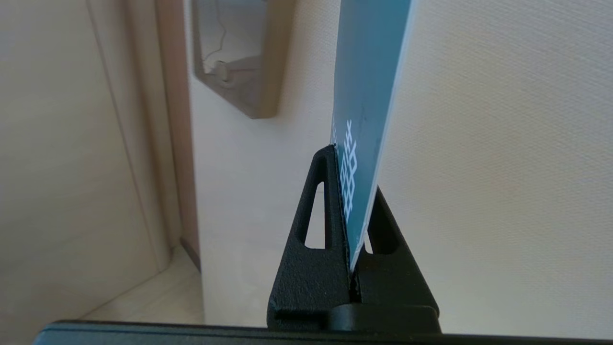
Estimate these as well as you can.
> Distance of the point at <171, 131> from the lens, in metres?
0.650
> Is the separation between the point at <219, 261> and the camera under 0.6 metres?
yes
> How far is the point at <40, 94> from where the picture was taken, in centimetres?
44.6
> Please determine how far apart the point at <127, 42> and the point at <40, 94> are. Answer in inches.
5.6
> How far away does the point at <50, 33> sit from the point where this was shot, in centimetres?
41.3
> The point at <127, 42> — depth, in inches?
19.1
